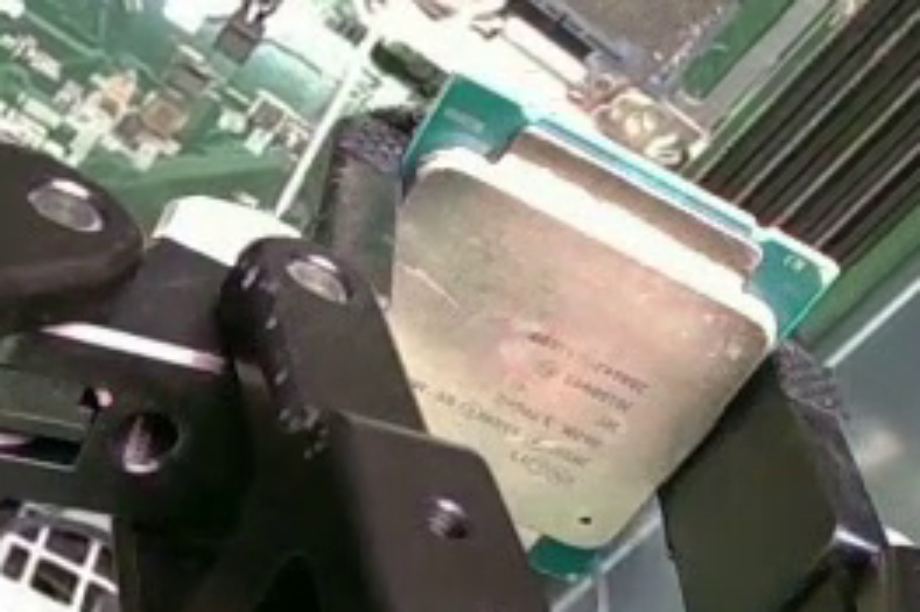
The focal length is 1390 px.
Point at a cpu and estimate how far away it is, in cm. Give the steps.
Location: (575, 326)
Edge pixels: (398, 169), (704, 431)
Size in pixels = √((704 − 398)² + (431 − 169)²) = 403 px
Physical size ≈ 4.4 cm
Distance from the camera = focal length × physical size / size in pixels = 1390 × 4.4 / 403 = 15.2 cm
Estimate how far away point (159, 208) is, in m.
0.28
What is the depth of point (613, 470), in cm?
15.8
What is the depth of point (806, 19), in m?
0.26
